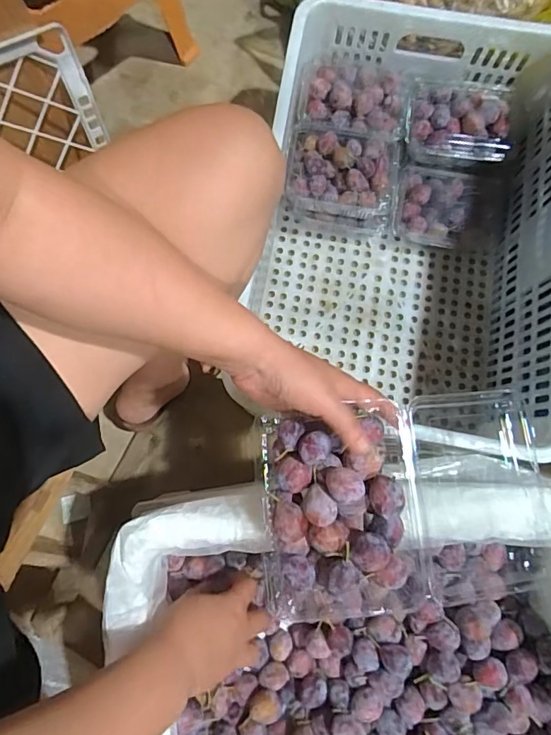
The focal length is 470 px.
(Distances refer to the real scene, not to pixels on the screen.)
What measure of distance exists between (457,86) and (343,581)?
766 millimetres

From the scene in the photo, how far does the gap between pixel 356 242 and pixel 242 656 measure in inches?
24.99

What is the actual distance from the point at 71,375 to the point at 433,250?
662 mm

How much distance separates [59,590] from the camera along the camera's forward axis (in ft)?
2.36

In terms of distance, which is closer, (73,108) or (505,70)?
(73,108)

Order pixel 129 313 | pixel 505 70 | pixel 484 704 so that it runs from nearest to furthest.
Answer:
pixel 129 313 < pixel 484 704 < pixel 505 70

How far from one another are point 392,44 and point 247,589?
793mm

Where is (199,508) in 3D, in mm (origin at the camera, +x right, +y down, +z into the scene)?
(-74, 134, 471)

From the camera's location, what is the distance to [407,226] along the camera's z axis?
30.50 inches

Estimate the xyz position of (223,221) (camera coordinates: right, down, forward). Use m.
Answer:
(-0.042, -0.117, 0.367)

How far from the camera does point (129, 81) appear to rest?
2.938ft

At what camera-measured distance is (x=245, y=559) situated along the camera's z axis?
57.0 centimetres

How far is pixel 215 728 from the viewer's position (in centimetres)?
53.0

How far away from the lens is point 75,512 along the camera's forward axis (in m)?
0.77

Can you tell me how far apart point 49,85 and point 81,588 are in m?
0.72

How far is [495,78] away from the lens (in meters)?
0.74

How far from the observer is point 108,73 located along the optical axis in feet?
2.91

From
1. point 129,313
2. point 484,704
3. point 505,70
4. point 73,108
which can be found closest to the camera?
point 129,313

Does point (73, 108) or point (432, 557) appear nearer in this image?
point (432, 557)

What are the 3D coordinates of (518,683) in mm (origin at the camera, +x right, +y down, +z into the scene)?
(240, 310, 505)

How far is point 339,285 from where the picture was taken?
82.3 cm

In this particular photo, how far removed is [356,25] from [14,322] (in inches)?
26.52

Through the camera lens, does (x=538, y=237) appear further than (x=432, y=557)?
Yes
